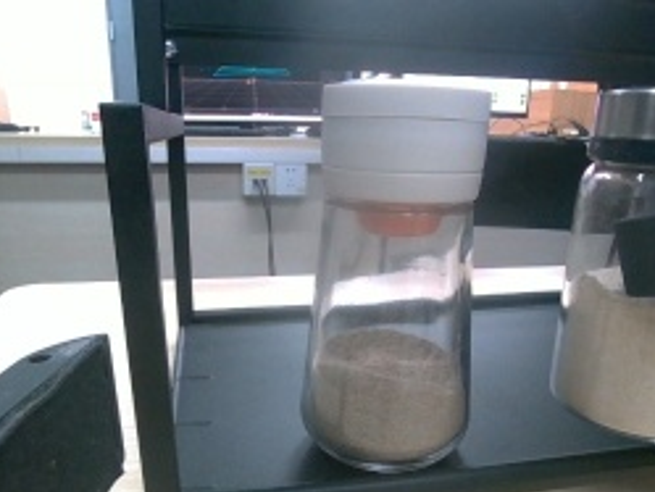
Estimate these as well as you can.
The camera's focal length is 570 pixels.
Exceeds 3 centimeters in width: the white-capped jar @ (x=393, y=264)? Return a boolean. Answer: true
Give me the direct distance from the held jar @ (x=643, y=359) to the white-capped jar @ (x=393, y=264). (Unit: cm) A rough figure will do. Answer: 11 centimeters
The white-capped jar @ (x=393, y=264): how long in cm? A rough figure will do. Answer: 16 centimeters
